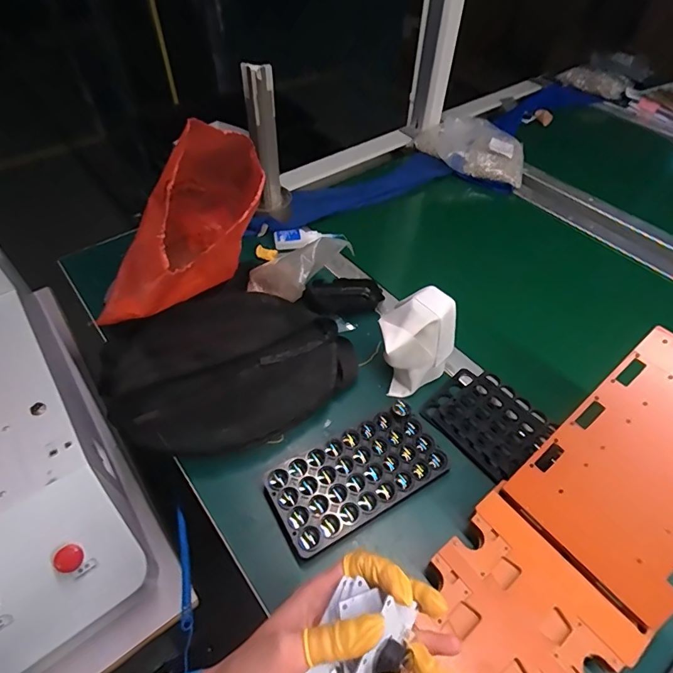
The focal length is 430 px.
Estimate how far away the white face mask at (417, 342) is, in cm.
55.3
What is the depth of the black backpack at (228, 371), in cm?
57.7
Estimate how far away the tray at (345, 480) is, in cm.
48.9
